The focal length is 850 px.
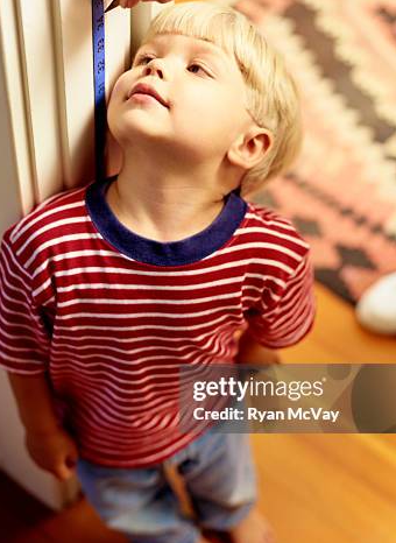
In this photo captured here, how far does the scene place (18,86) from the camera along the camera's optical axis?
692 millimetres

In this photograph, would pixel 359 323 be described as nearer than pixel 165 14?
No

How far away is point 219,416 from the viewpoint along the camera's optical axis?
1049 millimetres

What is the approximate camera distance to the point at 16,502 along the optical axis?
1266 mm

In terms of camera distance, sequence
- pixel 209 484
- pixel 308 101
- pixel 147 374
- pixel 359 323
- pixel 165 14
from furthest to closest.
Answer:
pixel 308 101, pixel 359 323, pixel 209 484, pixel 147 374, pixel 165 14

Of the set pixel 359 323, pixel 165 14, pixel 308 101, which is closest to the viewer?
pixel 165 14

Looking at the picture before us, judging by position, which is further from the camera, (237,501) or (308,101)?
(308,101)

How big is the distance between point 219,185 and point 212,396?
11.9 inches

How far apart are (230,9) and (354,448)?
0.79m

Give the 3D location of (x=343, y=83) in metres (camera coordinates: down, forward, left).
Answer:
(-0.39, 1.76, -0.30)

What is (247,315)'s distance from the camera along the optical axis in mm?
909

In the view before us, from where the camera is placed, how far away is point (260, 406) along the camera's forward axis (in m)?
1.05

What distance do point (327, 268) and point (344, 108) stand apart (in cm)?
39

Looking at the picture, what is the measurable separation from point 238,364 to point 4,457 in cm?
44

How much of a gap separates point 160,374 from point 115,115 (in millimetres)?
291

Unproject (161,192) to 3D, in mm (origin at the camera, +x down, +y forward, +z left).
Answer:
(-70, 762, 33)

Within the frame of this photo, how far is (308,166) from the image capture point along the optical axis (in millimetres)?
1636

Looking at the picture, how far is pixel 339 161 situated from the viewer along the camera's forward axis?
1.65 meters

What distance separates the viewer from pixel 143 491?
1.10 metres

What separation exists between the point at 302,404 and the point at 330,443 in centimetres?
34

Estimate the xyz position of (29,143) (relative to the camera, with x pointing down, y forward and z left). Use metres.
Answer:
(-0.11, 0.75, 0.15)

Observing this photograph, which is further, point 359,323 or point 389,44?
point 389,44

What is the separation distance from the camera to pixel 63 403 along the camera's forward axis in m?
0.98
